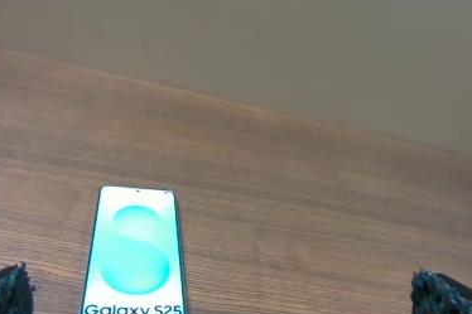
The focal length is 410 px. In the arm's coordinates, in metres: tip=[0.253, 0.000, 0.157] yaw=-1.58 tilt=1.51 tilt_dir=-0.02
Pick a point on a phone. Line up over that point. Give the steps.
Phone: at (133, 298)
Going straight down, the gripper lands: below the picture
Offset right in the picture ≈ -0.026 m
Offset up in the picture ≈ 0.124 m
Picture right, in the arm's axes = (cos(yaw), sin(yaw)) = (cos(-1.58), sin(-1.58)) = (-0.009, -1.000)
Picture up, in the arm's axes = (-sin(yaw), cos(yaw)) = (1.000, -0.009)
Move = offset right × picture right + offset up × picture up = -0.026 × (-0.009, -1.000) + 0.124 × (1.000, -0.009) = (0.124, 0.025) m
Target = tip + move = (0.253, 0.000) + (0.124, 0.025) = (0.377, 0.025) m
Distance to move = √(0.124² + 0.025²) = 0.126 m
Lined up already (within 0.02 m)? 0.126 ≥ 0.02, so no
